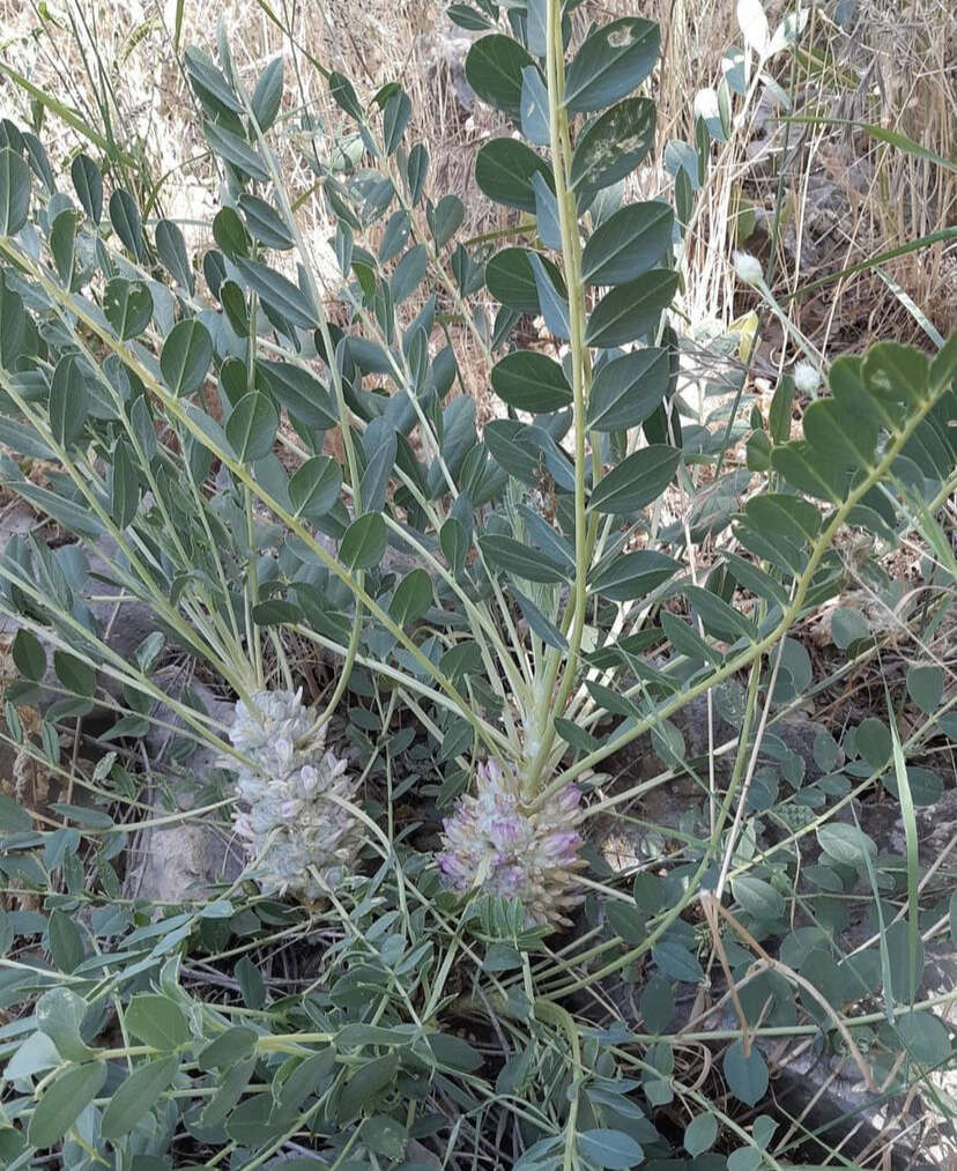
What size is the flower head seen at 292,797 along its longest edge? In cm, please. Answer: approx. 7.9 centimeters
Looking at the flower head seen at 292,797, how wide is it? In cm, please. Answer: approx. 4.5 centimeters
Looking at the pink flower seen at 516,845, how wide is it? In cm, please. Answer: approx. 5.4 centimeters
